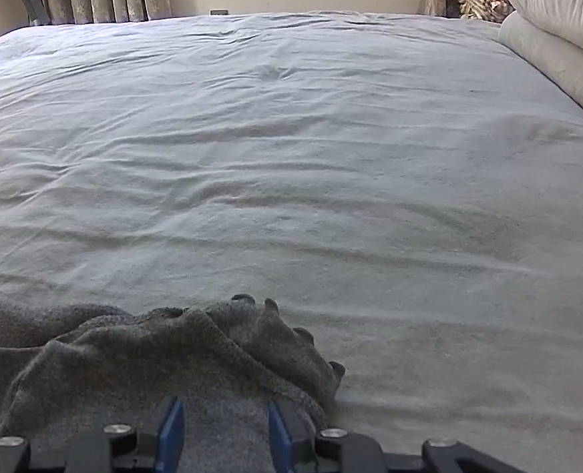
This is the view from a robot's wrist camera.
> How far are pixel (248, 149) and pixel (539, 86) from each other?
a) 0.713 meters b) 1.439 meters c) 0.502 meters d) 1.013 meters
c
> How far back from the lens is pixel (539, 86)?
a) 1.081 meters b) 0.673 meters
b
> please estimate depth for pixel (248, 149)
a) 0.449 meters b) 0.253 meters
a
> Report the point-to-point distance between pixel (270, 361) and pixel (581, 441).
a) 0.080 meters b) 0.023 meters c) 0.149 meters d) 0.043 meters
c
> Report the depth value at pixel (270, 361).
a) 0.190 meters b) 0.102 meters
a
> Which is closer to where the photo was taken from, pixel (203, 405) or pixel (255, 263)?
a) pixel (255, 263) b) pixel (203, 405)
b
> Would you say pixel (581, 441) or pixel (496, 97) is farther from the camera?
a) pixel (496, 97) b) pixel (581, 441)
a
